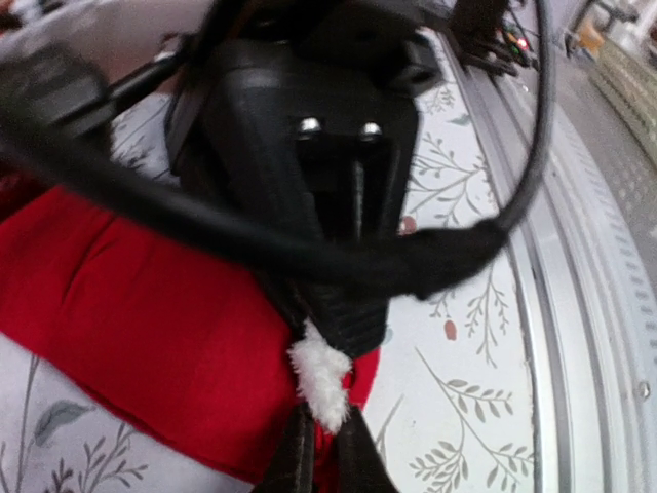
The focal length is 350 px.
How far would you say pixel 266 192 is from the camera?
3.11 inches

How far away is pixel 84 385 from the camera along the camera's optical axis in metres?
0.086

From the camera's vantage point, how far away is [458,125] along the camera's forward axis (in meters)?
0.215

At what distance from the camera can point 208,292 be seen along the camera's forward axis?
0.111 meters

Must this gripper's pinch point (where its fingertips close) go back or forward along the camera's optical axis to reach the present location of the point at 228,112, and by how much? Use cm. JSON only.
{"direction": "back", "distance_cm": 1.9}

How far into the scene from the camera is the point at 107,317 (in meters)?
0.099

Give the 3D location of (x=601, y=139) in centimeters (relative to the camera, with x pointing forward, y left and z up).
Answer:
(27.2, -28.3, 10.5)

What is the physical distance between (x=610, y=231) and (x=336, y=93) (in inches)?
8.56

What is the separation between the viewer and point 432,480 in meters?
0.093

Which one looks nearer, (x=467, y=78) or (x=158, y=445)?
(x=158, y=445)

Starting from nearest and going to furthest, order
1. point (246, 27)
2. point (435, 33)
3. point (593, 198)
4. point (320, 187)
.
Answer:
point (246, 27)
point (320, 187)
point (593, 198)
point (435, 33)

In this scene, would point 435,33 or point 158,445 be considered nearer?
point 158,445

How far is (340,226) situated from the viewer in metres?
0.116

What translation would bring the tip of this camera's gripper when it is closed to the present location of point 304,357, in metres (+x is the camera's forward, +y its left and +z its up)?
(0.000, 0.006, 0.019)

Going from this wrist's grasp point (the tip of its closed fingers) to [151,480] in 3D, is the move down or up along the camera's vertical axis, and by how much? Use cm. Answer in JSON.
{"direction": "down", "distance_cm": 2.0}

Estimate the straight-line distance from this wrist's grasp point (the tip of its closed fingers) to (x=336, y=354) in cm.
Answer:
2.0

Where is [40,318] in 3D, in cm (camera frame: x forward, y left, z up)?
(9.3, 10.0, -2.7)

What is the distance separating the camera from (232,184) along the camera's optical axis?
0.086m

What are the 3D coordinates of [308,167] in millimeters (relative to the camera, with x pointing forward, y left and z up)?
(107, 5, 23)

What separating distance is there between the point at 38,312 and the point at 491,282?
7.19 inches

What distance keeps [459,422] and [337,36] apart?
126mm

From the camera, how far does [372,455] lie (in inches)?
2.59

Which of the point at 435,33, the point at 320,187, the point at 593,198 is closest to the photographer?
the point at 320,187

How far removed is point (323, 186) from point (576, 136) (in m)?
0.282

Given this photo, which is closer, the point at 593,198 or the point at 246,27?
the point at 246,27

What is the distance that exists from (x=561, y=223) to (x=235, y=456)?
20.5 cm

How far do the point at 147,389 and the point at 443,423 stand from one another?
0.322 feet
